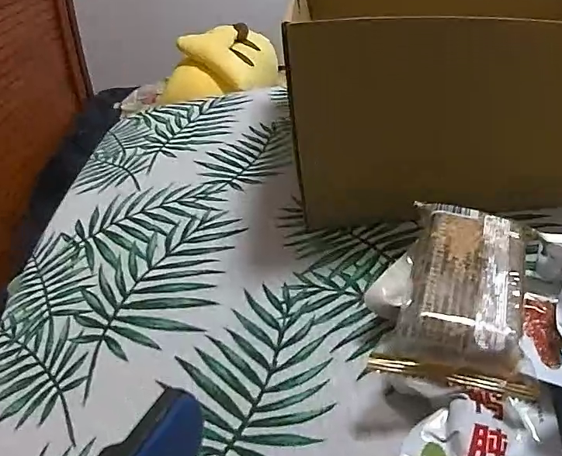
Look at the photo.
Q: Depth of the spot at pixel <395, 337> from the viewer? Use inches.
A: 7.0
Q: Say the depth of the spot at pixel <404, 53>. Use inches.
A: 8.4
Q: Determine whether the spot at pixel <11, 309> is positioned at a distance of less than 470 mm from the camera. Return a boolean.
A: True
